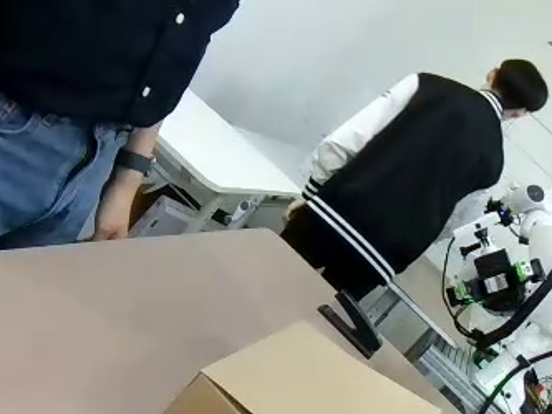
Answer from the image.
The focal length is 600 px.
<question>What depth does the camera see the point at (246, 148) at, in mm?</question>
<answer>1615 millimetres.</answer>
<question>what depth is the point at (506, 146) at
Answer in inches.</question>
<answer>124.1 inches.</answer>
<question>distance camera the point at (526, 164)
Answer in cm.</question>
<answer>311.4 centimetres.</answer>
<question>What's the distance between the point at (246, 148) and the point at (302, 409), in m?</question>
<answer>1.203 metres.</answer>
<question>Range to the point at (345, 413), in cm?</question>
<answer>50.3 centimetres.</answer>
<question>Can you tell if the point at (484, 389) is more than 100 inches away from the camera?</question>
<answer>No.</answer>
